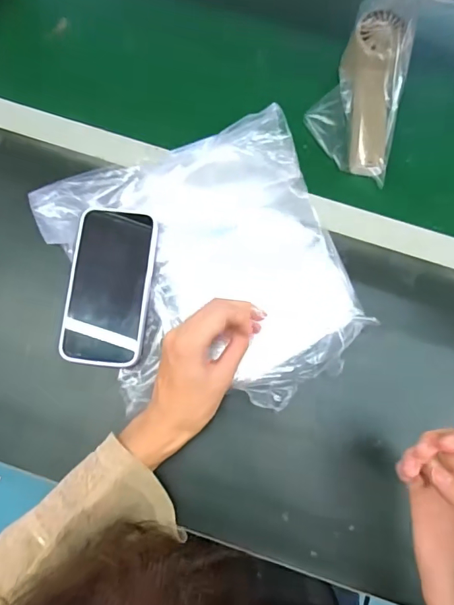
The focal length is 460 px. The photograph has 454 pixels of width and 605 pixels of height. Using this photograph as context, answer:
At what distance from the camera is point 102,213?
449mm

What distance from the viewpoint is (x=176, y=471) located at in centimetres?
41.2

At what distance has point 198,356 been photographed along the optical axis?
1.199ft

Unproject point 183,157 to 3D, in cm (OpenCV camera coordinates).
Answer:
(-4.3, -14.2, 45.2)

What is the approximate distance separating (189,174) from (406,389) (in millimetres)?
295

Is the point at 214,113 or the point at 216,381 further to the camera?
the point at 214,113

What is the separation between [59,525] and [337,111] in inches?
18.32

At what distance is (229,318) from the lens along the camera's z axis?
36.9 centimetres

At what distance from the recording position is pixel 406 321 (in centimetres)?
45.3

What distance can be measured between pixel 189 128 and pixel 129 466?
0.381m

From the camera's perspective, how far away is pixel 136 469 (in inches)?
14.52

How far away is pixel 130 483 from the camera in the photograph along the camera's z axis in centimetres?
36.9

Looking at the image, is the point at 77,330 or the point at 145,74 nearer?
the point at 77,330

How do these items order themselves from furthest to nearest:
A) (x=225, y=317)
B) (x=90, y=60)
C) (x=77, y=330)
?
(x=90, y=60) > (x=77, y=330) > (x=225, y=317)

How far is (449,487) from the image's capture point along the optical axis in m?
0.307

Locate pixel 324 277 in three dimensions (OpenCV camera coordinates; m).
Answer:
(0.094, -0.024, 0.444)

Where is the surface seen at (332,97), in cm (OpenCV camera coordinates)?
(11.1, -21.6, 48.6)

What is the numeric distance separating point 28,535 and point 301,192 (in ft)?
1.248

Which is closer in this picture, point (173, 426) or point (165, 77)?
point (173, 426)

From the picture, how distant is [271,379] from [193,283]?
11.9cm

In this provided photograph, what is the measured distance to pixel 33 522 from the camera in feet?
1.179

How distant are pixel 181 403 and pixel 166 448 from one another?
42mm

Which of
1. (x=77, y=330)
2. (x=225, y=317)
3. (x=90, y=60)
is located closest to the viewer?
(x=225, y=317)
